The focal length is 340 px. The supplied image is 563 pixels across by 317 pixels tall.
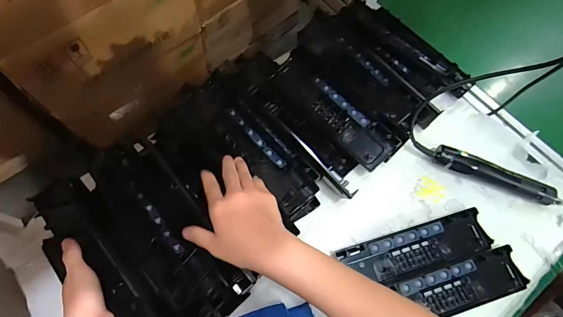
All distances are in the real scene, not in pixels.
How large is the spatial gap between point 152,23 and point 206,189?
80.4cm

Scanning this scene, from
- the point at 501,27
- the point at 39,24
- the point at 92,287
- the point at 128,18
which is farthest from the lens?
the point at 501,27

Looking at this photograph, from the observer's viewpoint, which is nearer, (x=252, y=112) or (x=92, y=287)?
(x=92, y=287)

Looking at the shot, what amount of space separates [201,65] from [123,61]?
36.2 cm

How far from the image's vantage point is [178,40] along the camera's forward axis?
3.761 ft

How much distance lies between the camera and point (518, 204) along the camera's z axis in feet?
1.899

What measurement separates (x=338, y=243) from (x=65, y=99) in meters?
0.912

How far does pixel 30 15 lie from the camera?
2.481 ft

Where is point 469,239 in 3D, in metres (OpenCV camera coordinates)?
(0.300, 0.130, 0.556)

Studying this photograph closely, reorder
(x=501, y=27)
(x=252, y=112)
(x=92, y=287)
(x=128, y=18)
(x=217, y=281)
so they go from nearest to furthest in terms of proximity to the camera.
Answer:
(x=92, y=287)
(x=217, y=281)
(x=252, y=112)
(x=128, y=18)
(x=501, y=27)

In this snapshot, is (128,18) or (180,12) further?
(180,12)

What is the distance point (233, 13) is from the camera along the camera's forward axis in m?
1.308

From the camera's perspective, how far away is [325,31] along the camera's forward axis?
0.620 meters

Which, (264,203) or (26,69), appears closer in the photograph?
(264,203)

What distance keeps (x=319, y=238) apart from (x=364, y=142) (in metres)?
0.175

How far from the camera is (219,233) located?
0.371 meters

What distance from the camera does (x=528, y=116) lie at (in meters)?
1.047

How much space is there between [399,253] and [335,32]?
389 millimetres

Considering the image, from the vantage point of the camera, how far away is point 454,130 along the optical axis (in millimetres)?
686

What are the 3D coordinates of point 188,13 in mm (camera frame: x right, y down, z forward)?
(-304, -471, 1105)

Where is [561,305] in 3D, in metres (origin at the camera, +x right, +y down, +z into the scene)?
(0.844, 0.447, 1.060)

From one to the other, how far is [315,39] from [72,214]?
0.485m

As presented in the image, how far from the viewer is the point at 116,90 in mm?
1119
